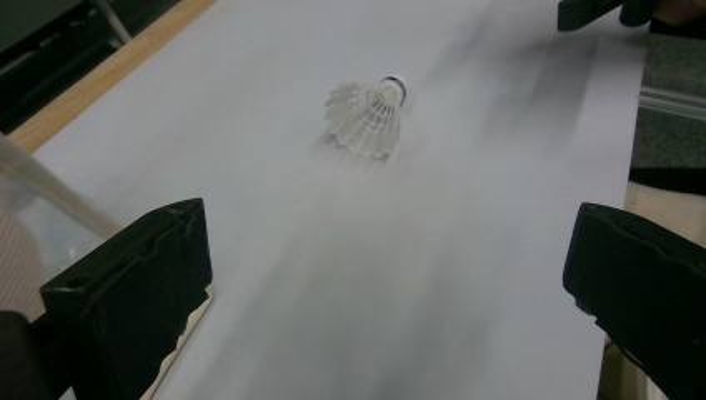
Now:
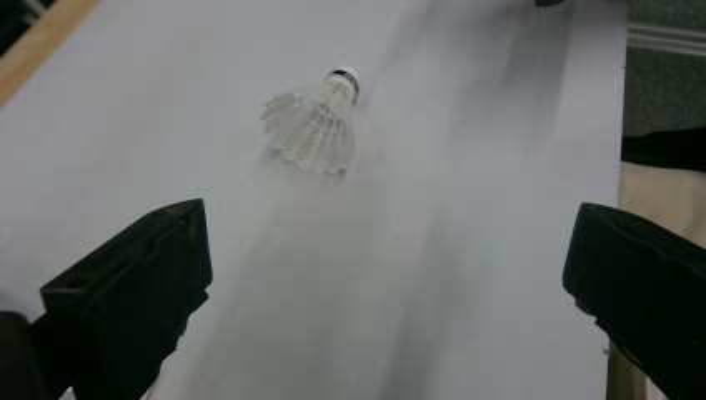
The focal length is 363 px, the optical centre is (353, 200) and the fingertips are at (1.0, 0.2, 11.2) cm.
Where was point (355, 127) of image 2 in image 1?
[401, 122]
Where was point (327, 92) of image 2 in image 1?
[381, 88]
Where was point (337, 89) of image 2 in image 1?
[389, 88]
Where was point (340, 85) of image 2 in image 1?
[391, 88]
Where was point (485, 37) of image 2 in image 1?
[517, 63]
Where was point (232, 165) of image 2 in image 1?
[293, 144]
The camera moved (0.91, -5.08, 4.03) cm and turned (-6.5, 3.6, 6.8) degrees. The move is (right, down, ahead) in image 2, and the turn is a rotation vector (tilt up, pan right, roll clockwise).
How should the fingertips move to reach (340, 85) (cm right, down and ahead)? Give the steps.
Match in image 1: (391, 88)
Lens distortion: small
Without the rotation = (391, 88) rotated by (6.5, -3.6, -6.8) degrees = (353, 39)
Shift in y = 39 − 85 = -46 px
Pixels from centre = 39 − 200 = -161 px
Depth = (focal length × move down − pixels from centre × move ahead) ÷ shift = (363 × (-5.08) − (-161) × 4.03) ÷ (-46) = (-1844.04 − (-648.83)) ÷ (-46) = -1195.21 ÷ (-46) = 26.0 cm
Right of the camera = (x − centre x) × depth ÷ focal length = (340 − 353) × 26.0 ÷ 363 = -0.9 cm
Down from the camera = (y − centre y) × depth ÷ focal length = (85 − 200) × 26.0 ÷ 363 = -8.2 cm
Offset = (right, down, depth) − fingertips = (-0.9, -8.2, 26.0) − (1.0, 0.2, 11.2) = (-1.9, -8.4, 14.8) cm
Between the fingers? no
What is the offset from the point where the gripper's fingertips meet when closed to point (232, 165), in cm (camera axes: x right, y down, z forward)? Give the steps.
Match in image 1: (293, 144)
Lens distortion: small
Without the rotation = (293, 144) rotated by (6.5, -3.6, -6.8) degrees = (259, 109)
Shift in y = 109 − 165 = -56 px
Pixels from centre = 109 − 200 = -91 px
Depth = (focal length × move down − pixels from centre × move ahead) ÷ shift = (363 × (-5.08) − (-91) × 4.03) ÷ (-56) = (-1844.04 − (-366.73)) ÷ (-56) = -1477.31 ÷ (-56) = 26.4 cm
Right of the camera = (x − centre x) × depth ÷ focal length = (232 − 353) × 26.4 ÷ 363 = -8.8 cm
Down from the camera = (y − centre y) × depth ÷ focal length = (165 − 200) × 26.4 ÷ 363 = -2.5 cm
Offset = (right, down, depth) − fingertips = (-8.8, -2.5, 26.4) − (1.0, 0.2, 11.2) = (-9.8, -2.7, 15.2) cm
Between the fingers? no
